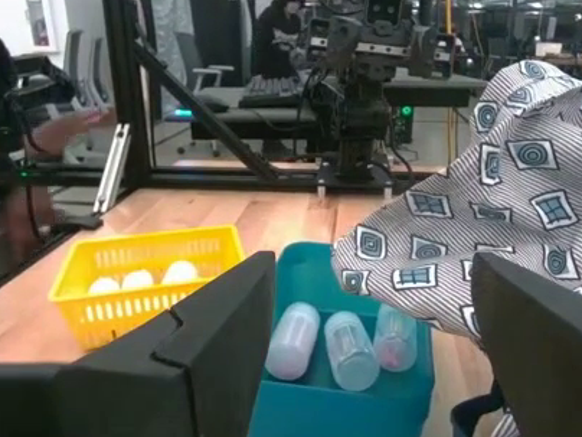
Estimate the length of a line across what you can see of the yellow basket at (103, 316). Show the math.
Physical size ≈ 16.0 cm
Edges: (60, 310), (213, 226)
Size in pixels = √((213 - 60)² + (310 - 226)²) = 175 px
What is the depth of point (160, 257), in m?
0.471
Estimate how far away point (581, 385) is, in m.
0.069
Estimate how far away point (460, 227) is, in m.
0.227
